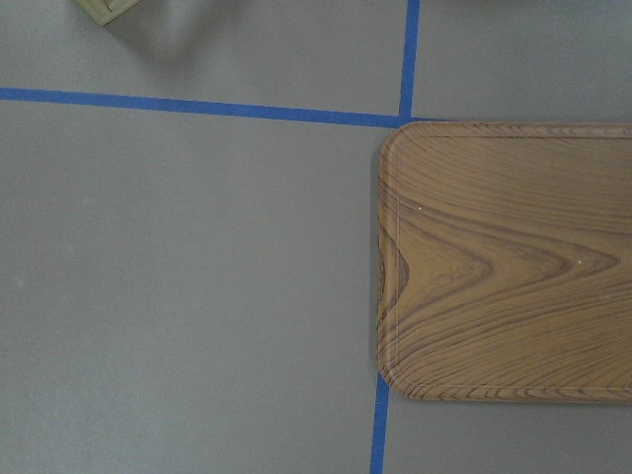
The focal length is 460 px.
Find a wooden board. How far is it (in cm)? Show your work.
Position in the image: (506, 217)
Edge pixels: (505, 123), (505, 400)
Size in pixels = 400 − 123 = 277 px
Actual size ≈ 21.2 cm
Depth = focal length × actual size ÷ size in pixels = 460 × 21.2 ÷ 277 = 35.2 cm
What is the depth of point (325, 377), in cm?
36.8
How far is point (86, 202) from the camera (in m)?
0.38
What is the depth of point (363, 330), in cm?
36.8
